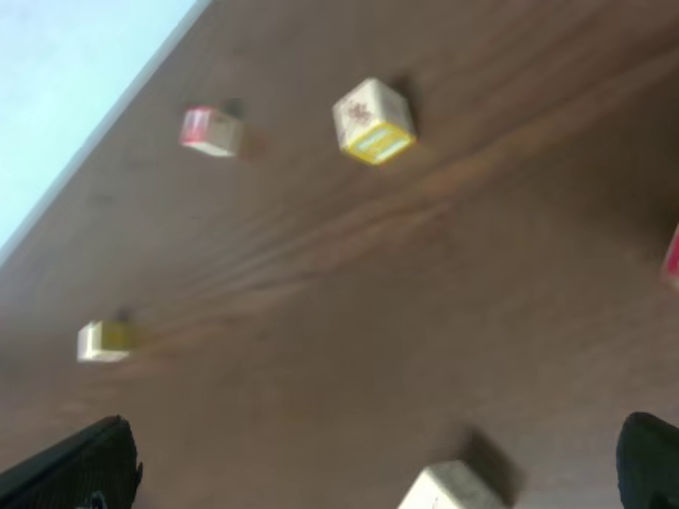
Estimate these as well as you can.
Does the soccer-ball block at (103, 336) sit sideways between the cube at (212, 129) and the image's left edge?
Yes.
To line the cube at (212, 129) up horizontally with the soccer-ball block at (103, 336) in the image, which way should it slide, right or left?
Left.
